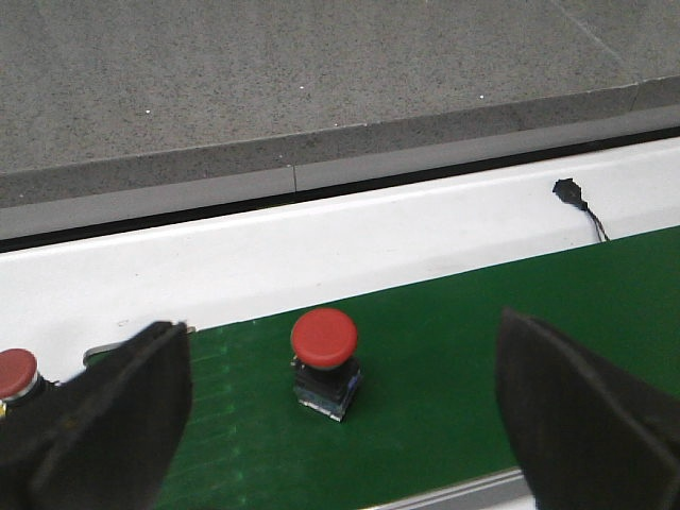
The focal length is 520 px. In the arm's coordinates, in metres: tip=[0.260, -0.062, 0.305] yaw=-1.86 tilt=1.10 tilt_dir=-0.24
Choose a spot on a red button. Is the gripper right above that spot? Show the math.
Red button: pixel (324, 335)
Spot straight below the gripper: below the picture
Gap right in the picture ≈ -0.016 m
Gap up in the picture ≈ 0.107 m
Picture right, in the arm's axes = (cos(yaw), sin(yaw)) = (cos(-1.86), sin(-1.86)) = (-0.285, -0.958)
Picture up, in the arm's axes = (-sin(yaw), cos(yaw)) = (0.958, -0.285)
Move = gap right · picture right + gap up · picture up = -0.016 · (-0.285, -0.958) + 0.107 · (0.958, -0.285) = (0.107, -0.015) m
New position = tip + move = (0.260, -0.062) + (0.107, -0.015) = (0.367, -0.077) m
Length of the move = √(0.107² + (-0.015)²) = 0.108 m
Lined up (within 0.02 m)? 0.108 ≥ 0.02, so no
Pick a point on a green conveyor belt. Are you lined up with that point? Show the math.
Green conveyor belt: pixel (421, 429)
Spot straight below the gripper: below the picture
Gap right in the picture ≈ 0.042 m
Gap up in the picture ≈ 0.080 m
Picture right, in the arm's axes = (cos(yaw), sin(yaw)) = (cos(-1.86), sin(-1.86)) = (-0.285, -0.958)
Picture up, in the arm's axes = (-sin(yaw), cos(yaw)) = (0.958, -0.285)
Move = gap right · picture right + gap up · picture up = 0.042 · (-0.285, -0.958) + 0.080 · (0.958, -0.285) = (0.065, -0.063) m
New position = tip + move = (0.260, -0.062) + (0.065, -0.063) = (0.325, -0.125) m
Length of the move = √(0.065² + (-0.063)²) = 0.091 m
Lined up (within 0.02 m)? 0.091 ≥ 0.02, so no
